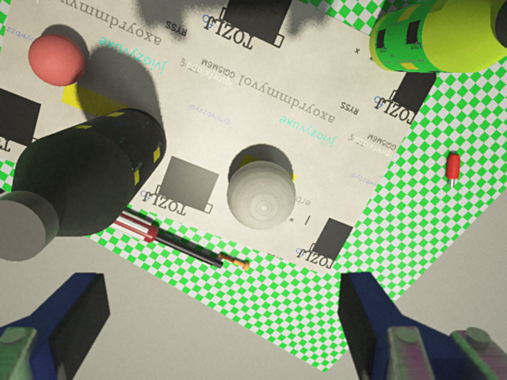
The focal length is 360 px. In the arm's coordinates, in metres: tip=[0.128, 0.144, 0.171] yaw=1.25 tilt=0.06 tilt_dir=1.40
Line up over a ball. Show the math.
Ball: at (261, 195)
Where the gripper would land: (229, 136)
Gap right in the picture ≈ 0.026 m
Gap up in the picture ≈ -0.041 m
Picture right, in the arm's axes = (cos(yaw), sin(yaw)) = (cos(1.25), sin(1.25)) = (0.315, 0.949)
Picture up, in the arm's axes = (-sin(yaw), cos(yaw)) = (-0.949, 0.315)
Move = gap right × picture right + gap up × picture up = 0.026 × (0.315, 0.949) + (-0.041) × (-0.949, 0.315) = (0.047, 0.012) m
New position = tip + move = (0.128, 0.144) + (0.047, 0.012) = (0.175, 0.156) m
Length of the move = √(0.047² + 0.012²) = 0.049 m
Lined up to begin with (within 0.02 m)? 0.049 ≥ 0.02, so no
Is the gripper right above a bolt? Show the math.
Bolt: at (235, 261)
Where the gripper would land: (229, 136)
Gap right in the picture ≈ 0.002 m
Gap up in the picture ≈ -0.139 m
Picture right, in the arm's axes = (cos(yaw), sin(yaw)) = (cos(1.25), sin(1.25)) = (0.315, 0.949)
Picture up, in the arm's axes = (-sin(yaw), cos(yaw)) = (-0.949, 0.315)
Move = gap right × picture right + gap up × picture up = 0.002 × (0.315, 0.949) + (-0.139) × (-0.949, 0.315) = (0.133, -0.042) m
New position = tip + move = (0.128, 0.144) + (0.133, -0.042) = (0.261, 0.102) m
Length of the move = √(0.133² + (-0.042)²) = 0.139 m
Lined up (within 0.02 m)? 0.139 ≥ 0.02, so no
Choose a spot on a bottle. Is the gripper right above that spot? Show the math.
Bottle: at (78, 180)
Where the gripper would land: (229, 136)
Gap right in the picture ≈ -0.080 m
Gap up in the picture ≈ 0.008 m, ignoring height (the point only appears below the landing spot because of the viewpoint)
Picture right, in the arm's axes = (cos(yaw), sin(yaw)) = (cos(1.25), sin(1.25)) = (0.315, 0.949)
Picture up, in the arm's axes = (-sin(yaw), cos(yaw)) = (-0.949, 0.315)
Move = gap right × picture right + gap up × picture up = -0.080 × (0.315, 0.949) + 0.008 × (-0.949, 0.315) = (-0.033, -0.073) m
New position = tip + move = (0.128, 0.144) + (-0.033, -0.073) = (0.095, 0.071) m
Length of the move = √((-0.033)² + (-0.073)²) = 0.080 m
Lined up (within 0.02 m)? 0.080 ≥ 0.02, so no
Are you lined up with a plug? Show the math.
Plug: at (453, 169)
Where the gripper would land: (229, 136)
Gap right in the picture ≈ 0.231 m
Gap up in the picture ≈ -0.037 m
Picture right, in the arm's axes = (cos(yaw), sin(yaw)) = (cos(1.25), sin(1.25)) = (0.315, 0.949)
Picture up, in the arm's axes = (-sin(yaw), cos(yaw)) = (-0.949, 0.315)
Move = gap right × picture right + gap up × picture up = 0.231 × (0.315, 0.949) + (-0.037) × (-0.949, 0.315) = (0.108, 0.208) m
New position = tip + move = (0.128, 0.144) + (0.108, 0.208) = (0.236, 0.352) m
Length of the move = √(0.108² + 0.208²) = 0.234 m
Lined up (within 0.02 m)? 0.234 ≥ 0.02, so no
